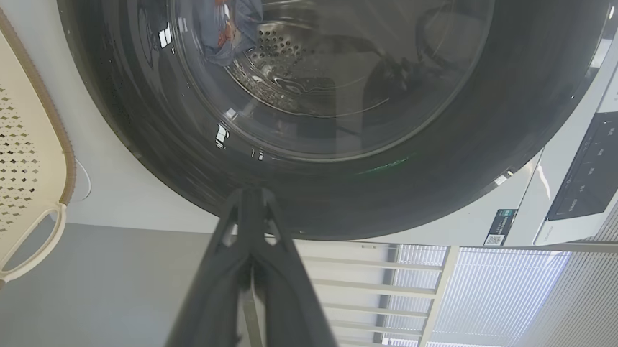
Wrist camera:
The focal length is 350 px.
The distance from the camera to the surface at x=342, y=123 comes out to 393 millimeters.
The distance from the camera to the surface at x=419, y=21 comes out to 332 millimeters.
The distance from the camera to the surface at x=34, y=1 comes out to 303 millimeters.
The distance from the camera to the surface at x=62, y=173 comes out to 392 millimeters.
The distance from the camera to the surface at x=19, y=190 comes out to 374 millimeters.
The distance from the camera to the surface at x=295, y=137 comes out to 405 millimeters.
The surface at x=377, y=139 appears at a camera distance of 383 millimeters.
